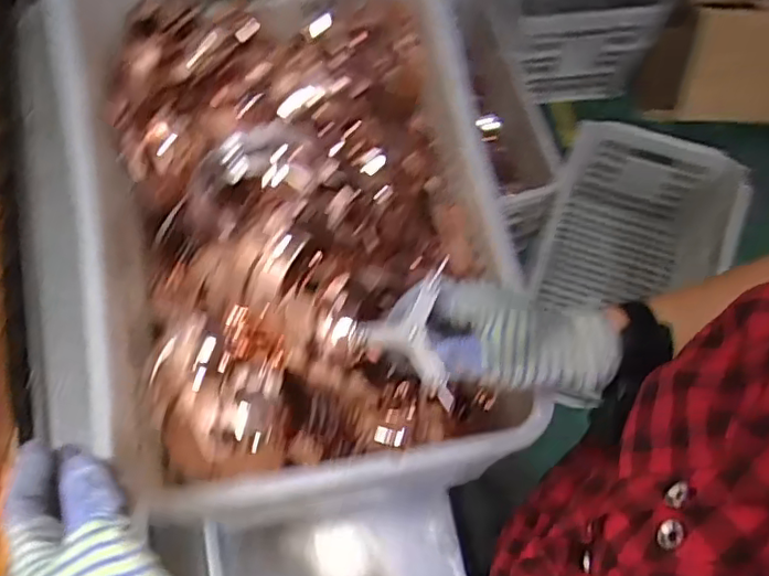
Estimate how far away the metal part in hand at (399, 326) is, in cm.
42.9
